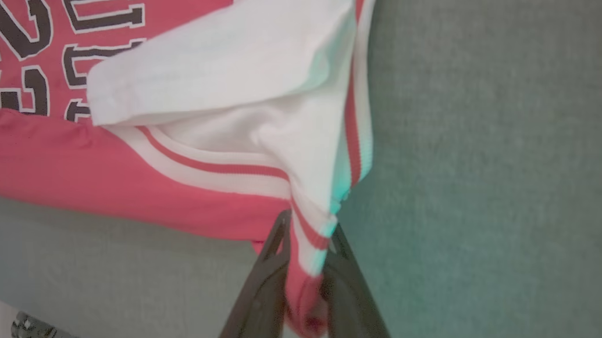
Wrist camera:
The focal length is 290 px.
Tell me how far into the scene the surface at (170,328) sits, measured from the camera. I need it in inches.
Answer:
approximately 6.6 in
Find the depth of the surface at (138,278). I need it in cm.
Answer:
approximately 17.1 cm
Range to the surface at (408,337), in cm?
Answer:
approximately 12.5 cm
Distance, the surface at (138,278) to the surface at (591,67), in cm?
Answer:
approximately 24.7 cm
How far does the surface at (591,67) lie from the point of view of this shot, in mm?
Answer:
approximately 108 mm
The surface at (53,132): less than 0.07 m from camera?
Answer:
no
